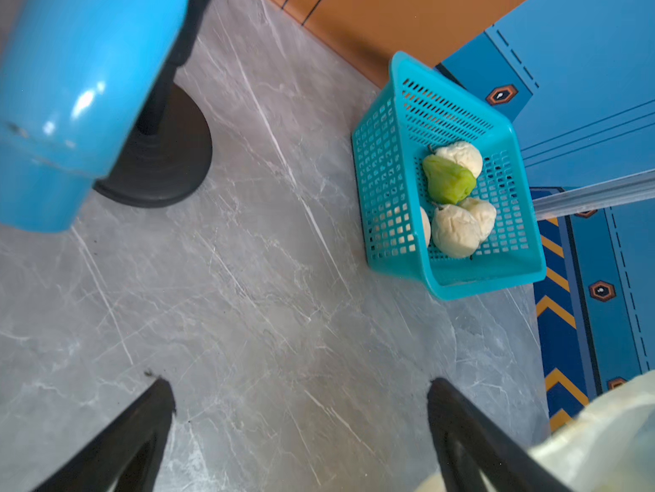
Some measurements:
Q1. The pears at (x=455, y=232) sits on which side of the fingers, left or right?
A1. Right

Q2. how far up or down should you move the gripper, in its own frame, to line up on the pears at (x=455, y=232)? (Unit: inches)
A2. 4.1 inches down

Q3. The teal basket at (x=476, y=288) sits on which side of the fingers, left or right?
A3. Right

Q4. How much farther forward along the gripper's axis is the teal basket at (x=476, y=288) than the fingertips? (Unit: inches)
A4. Around 8.2 inches

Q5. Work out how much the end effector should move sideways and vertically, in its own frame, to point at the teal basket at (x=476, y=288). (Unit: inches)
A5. 8.0 inches right; 4.5 inches down

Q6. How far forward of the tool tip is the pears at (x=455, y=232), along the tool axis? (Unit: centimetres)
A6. Around 32.5 centimetres

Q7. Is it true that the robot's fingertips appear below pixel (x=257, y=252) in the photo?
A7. Yes

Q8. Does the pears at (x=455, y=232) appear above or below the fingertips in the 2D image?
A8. Above

